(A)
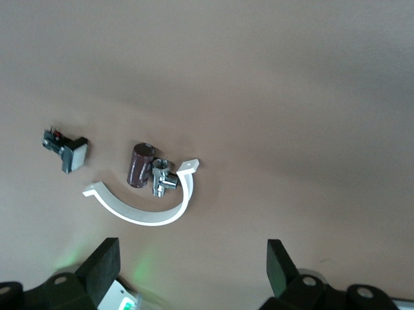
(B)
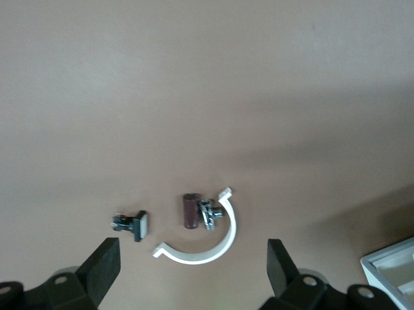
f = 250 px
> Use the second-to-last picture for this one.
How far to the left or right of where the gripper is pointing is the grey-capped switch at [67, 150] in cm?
18.4 to the left
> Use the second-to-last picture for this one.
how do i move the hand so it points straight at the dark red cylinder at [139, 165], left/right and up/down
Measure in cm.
8.3 to the left, 3.7 up
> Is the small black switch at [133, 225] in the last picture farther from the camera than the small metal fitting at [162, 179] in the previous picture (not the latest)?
yes
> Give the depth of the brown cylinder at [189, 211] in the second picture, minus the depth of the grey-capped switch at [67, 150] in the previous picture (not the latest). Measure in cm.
11.5
